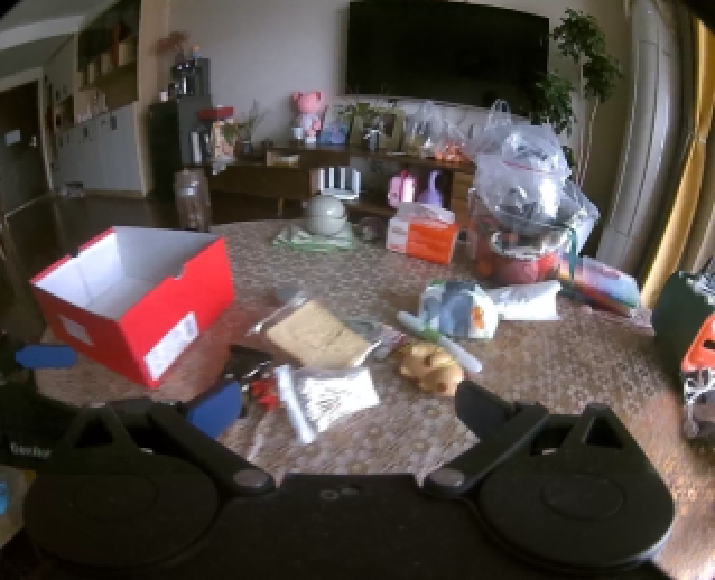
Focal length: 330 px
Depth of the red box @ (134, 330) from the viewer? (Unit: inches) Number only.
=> 11.9
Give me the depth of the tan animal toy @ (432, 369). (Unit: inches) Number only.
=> 13.6
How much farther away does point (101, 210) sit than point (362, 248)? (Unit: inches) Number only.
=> 71.7
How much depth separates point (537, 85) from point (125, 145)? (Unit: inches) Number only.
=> 49.5
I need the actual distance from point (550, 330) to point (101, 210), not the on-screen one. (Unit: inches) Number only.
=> 139.9
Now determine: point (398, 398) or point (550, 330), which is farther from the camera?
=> point (550, 330)
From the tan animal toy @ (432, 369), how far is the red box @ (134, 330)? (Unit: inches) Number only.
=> 12.7
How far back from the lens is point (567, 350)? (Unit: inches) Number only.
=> 16.9
